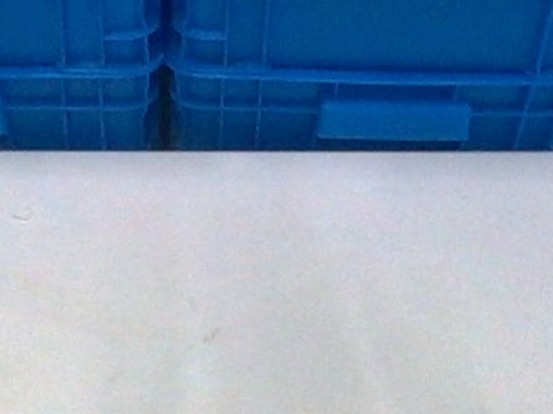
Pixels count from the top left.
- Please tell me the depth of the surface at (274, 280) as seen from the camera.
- ~48.5cm.
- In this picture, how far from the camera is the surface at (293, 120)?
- ~59.4cm.
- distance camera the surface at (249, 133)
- ~59.9cm.
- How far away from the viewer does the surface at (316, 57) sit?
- ~57.0cm.
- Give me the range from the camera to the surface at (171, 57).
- ~56.9cm.
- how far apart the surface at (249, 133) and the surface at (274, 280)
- ~14.8cm.
